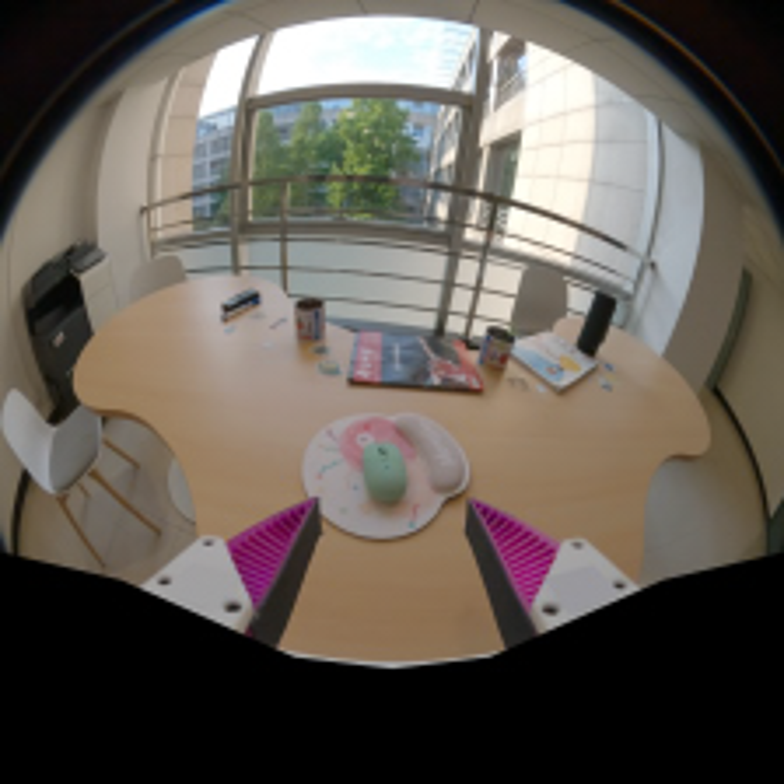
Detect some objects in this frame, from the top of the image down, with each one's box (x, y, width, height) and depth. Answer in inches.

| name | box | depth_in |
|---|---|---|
| white chair | [130, 256, 66, 266] | 46.5 |
| white chair | [511, 266, 56, 70] | 58.1 |
| black cylindrical speaker | [578, 290, 38, 67] | 29.6 |
| mug | [294, 298, 32, 42] | 26.0 |
| mug | [480, 326, 34, 42] | 25.7 |
| magazine | [346, 332, 137, 60] | 26.4 |
| magazine | [511, 332, 87, 60] | 30.3 |
| green computer mouse | [364, 441, 42, 63] | 16.6 |

